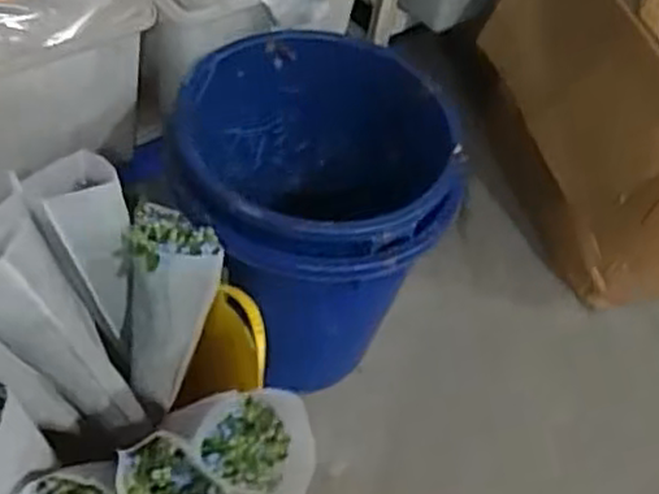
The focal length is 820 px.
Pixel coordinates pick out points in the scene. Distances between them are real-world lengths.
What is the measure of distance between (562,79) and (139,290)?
3.059 ft

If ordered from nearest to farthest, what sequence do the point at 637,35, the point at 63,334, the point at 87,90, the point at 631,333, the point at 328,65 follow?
the point at 63,334 → the point at 87,90 → the point at 328,65 → the point at 637,35 → the point at 631,333

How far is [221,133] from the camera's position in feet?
4.43

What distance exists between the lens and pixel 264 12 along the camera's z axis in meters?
1.33

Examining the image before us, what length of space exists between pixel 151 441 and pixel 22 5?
2.126ft

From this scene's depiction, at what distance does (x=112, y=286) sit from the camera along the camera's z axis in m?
1.17

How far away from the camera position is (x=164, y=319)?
3.799ft

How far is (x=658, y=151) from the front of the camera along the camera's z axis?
1513 millimetres

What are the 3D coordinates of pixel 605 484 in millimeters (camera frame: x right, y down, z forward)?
(485, 418, 1476)

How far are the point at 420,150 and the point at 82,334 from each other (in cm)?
69.6

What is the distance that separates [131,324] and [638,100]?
999mm

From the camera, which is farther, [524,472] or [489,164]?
[489,164]

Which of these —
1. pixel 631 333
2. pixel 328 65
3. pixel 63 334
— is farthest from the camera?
pixel 631 333

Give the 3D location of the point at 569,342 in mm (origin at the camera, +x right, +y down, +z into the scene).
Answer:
(469, 187, 1632)

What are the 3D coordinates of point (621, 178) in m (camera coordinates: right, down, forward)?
(0.543, -0.127, 1.559)

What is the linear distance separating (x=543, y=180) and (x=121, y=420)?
3.481ft

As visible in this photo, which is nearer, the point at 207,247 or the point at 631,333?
the point at 207,247

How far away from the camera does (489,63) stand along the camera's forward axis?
188.7 centimetres

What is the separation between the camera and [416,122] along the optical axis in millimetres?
1450

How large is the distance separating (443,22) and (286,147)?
665 millimetres

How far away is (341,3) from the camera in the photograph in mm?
1407

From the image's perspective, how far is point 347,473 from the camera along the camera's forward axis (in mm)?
1454

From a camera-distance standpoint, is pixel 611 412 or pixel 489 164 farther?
pixel 489 164
